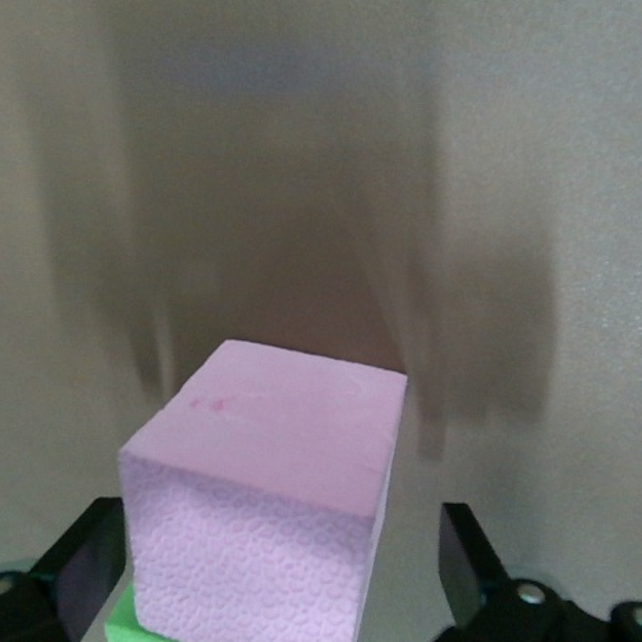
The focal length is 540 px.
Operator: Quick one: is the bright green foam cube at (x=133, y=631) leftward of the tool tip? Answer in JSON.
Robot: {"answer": true}
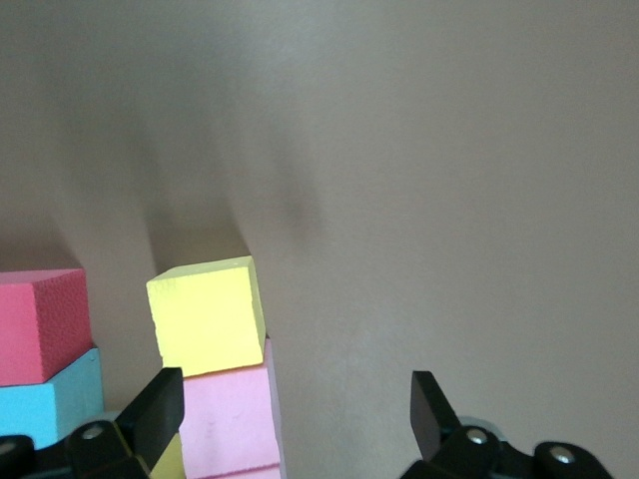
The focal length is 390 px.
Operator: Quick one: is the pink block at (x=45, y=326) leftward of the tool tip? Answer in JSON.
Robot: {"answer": true}
